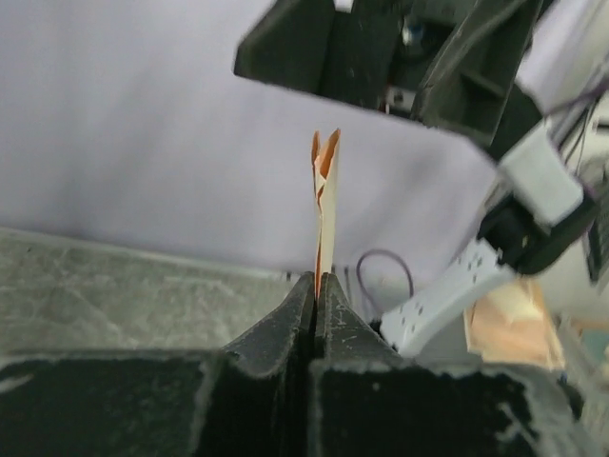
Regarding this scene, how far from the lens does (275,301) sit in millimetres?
793

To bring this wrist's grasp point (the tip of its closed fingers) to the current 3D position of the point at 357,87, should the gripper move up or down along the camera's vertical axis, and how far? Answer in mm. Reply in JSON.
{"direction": "up", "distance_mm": 98}

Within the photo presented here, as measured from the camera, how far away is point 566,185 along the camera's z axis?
42.3cm

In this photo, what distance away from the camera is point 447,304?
53.2 cm

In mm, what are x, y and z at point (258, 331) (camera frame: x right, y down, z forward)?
(-10, 23, 92)

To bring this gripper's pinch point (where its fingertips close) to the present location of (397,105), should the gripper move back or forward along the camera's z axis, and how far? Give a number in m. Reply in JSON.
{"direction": "forward", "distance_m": 0.086}

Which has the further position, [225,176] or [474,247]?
[225,176]

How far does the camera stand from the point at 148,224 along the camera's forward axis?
2.682ft

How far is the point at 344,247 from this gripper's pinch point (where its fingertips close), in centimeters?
72.4

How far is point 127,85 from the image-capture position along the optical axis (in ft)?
2.134

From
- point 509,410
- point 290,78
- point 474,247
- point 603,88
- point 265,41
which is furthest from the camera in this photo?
point 603,88

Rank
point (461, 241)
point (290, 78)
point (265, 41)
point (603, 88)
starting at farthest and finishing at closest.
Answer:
point (461, 241) > point (603, 88) > point (290, 78) > point (265, 41)

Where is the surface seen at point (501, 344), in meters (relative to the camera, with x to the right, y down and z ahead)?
(0.421, 0.246, 0.838)

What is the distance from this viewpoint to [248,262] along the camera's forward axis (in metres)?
0.887

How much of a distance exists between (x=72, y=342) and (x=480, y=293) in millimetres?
591

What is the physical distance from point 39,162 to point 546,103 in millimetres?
905

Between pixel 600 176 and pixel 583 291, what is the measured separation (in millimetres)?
753

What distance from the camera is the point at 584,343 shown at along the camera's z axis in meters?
1.303

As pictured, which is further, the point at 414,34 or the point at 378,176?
the point at 378,176

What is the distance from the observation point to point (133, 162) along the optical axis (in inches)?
28.85

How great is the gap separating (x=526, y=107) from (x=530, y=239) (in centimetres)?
22.0

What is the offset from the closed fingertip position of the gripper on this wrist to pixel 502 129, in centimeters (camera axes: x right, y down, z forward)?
(16.0, -10.2, 18.1)

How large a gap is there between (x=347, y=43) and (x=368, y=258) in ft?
2.282

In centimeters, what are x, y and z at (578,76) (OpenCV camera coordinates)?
(49.2, -27.3, 69.5)

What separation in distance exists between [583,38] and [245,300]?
29.47 inches

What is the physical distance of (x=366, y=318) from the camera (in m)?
0.813

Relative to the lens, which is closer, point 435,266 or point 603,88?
point 603,88
